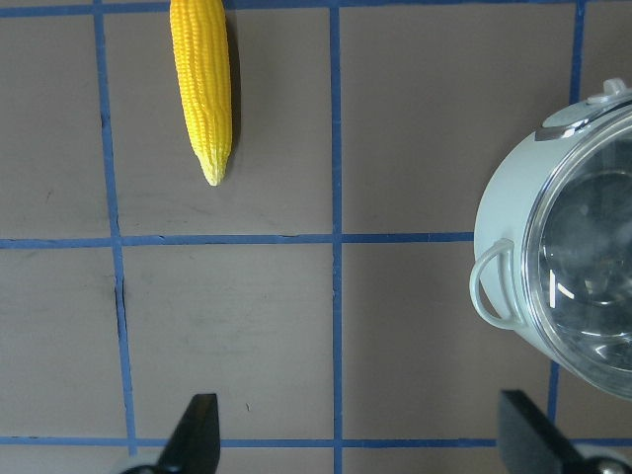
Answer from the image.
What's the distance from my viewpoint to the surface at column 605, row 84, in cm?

About 38.3 cm from the camera.

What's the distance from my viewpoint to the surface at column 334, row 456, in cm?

About 53.0 cm from the camera.

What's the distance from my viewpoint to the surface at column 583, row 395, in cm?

About 51.1 cm from the camera.

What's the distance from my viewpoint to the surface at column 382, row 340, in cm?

About 50.7 cm from the camera.

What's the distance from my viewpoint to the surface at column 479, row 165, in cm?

About 47.6 cm from the camera.

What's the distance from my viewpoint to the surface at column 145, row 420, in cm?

About 52.9 cm from the camera.

